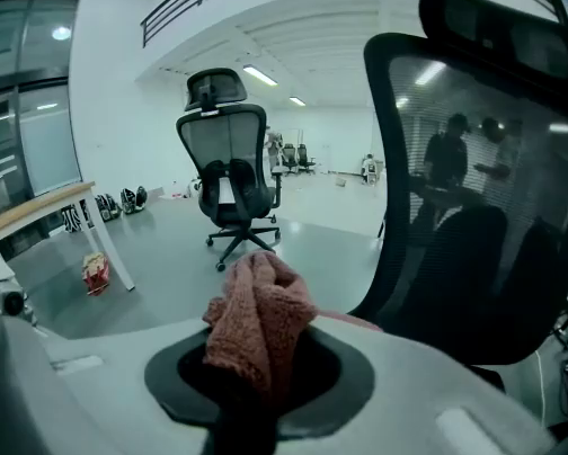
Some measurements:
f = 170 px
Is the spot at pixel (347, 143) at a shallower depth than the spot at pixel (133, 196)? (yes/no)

No.

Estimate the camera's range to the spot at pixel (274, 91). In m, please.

~4.03 metres.

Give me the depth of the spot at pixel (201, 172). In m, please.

~0.95 metres.

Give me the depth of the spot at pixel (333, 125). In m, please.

~5.44 metres.

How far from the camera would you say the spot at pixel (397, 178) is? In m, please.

~0.19 metres.

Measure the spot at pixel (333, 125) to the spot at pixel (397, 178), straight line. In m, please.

~6.51 metres.

